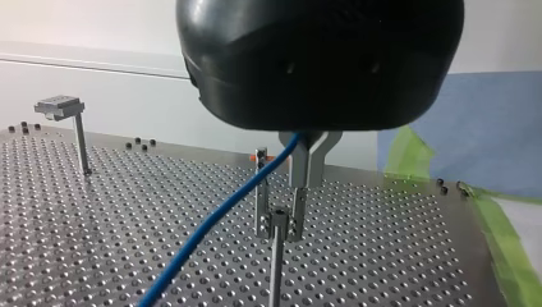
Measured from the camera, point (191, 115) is 1.18 m away.
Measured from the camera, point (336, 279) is 0.39 m away.
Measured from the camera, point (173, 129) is 1.21 m away.
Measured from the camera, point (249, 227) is 0.47 m away.
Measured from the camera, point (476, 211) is 0.54 m away.
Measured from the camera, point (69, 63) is 1.21 m away.
